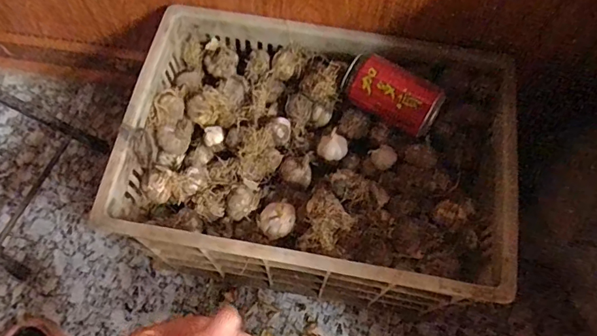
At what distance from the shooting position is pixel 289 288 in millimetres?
674

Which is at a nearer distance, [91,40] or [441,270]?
[441,270]

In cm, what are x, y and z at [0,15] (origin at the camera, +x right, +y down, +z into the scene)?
(-44.7, -22.9, 70.3)

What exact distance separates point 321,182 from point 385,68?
6.18 inches

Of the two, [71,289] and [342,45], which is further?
[71,289]

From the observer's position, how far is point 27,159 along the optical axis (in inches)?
30.06

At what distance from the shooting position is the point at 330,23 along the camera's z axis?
1.939 ft

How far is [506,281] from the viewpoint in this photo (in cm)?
47.0

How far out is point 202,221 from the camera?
57.1 cm

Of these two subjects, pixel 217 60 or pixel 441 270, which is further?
pixel 217 60

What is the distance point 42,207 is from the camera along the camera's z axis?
729 millimetres

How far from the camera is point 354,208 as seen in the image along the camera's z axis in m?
0.55

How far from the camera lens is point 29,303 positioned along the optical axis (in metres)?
0.67

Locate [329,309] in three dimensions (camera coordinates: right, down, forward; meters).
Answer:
(0.045, 0.206, 0.680)

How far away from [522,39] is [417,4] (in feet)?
0.41

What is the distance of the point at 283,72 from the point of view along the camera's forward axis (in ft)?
1.99

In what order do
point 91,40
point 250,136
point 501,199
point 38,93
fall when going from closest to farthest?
1. point 501,199
2. point 250,136
3. point 91,40
4. point 38,93

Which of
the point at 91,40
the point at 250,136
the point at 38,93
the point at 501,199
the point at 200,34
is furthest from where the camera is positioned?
the point at 38,93

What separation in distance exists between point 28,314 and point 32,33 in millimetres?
412

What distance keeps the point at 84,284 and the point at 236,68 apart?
1.267 ft

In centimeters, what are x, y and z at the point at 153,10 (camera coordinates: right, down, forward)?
(-19.8, -21.5, 63.7)

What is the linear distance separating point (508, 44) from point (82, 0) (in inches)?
21.46

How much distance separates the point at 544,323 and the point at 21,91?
91.9 centimetres
